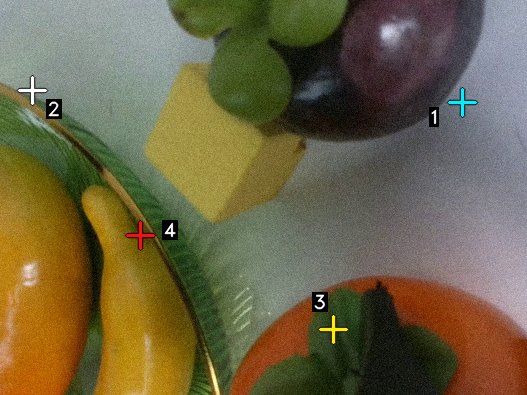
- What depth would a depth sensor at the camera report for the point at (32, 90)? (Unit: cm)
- 24.6 cm
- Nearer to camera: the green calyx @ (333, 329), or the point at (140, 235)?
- The green calyx @ (333, 329)
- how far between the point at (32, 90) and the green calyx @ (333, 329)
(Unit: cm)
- 21.2 cm
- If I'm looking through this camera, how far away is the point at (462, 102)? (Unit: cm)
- 13.6 cm
